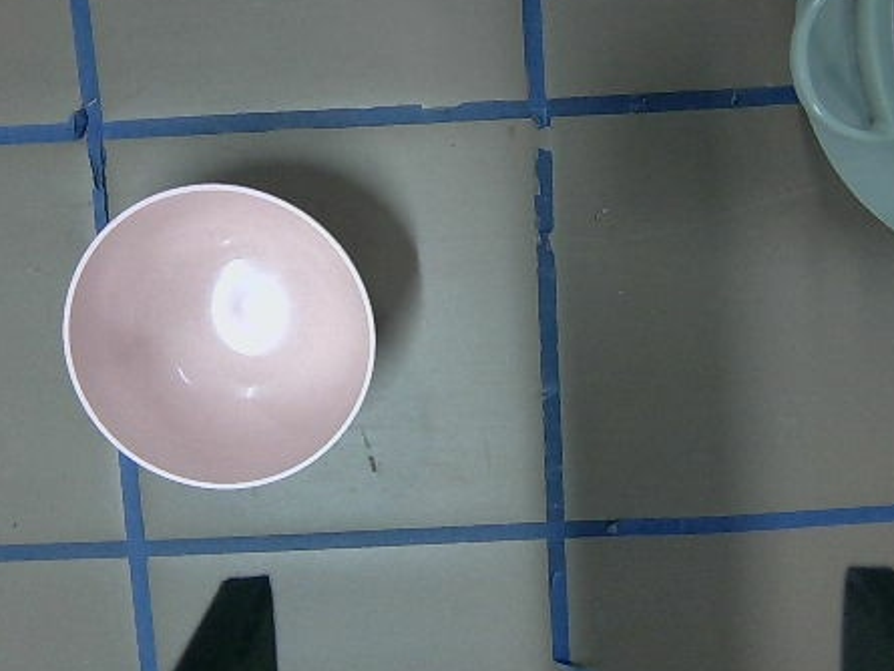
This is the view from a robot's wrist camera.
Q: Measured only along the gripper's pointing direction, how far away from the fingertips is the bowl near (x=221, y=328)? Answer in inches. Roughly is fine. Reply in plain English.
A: Projected onto the approach axis, the distance from the fingertips to the bowl near (x=221, y=328) comes to 14in.
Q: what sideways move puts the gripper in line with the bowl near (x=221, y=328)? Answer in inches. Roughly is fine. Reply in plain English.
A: In the left-right direction, the bowl near (x=221, y=328) is displaced from the claw by 6in left.
